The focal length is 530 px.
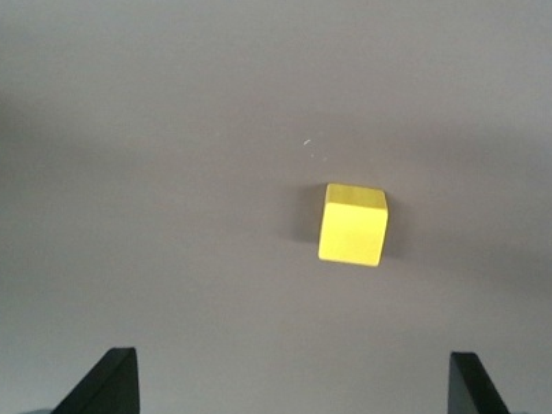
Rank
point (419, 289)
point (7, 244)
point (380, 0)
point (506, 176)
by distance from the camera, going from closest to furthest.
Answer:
point (380, 0) → point (506, 176) → point (419, 289) → point (7, 244)

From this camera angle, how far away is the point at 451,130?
1.398 ft

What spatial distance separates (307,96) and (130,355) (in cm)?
31.1

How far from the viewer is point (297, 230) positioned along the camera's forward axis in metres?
0.47

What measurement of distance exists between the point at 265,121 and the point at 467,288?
0.780 feet

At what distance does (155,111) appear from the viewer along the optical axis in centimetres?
45.2

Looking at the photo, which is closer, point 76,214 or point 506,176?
point 506,176

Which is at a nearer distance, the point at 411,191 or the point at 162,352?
the point at 411,191

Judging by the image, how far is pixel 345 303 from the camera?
495 mm

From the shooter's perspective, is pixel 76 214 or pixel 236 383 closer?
pixel 76 214

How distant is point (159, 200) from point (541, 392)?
409 millimetres

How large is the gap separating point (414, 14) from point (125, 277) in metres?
0.35

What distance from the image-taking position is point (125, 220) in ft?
1.61

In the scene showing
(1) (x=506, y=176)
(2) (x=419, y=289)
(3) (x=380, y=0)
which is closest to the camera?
(3) (x=380, y=0)

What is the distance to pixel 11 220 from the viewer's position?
19.89 inches

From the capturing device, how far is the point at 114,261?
1.667 feet

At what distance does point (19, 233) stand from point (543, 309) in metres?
0.48

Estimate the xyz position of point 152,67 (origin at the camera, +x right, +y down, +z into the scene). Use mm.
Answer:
(-100, -114, 439)

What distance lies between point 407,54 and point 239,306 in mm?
274

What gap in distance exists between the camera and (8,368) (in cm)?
56.5

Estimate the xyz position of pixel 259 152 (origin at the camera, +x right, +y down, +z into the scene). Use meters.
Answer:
(-0.013, -0.046, 0.454)

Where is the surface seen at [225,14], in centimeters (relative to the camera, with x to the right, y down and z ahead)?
(-4.0, -15.2, 41.6)

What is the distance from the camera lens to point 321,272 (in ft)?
1.60
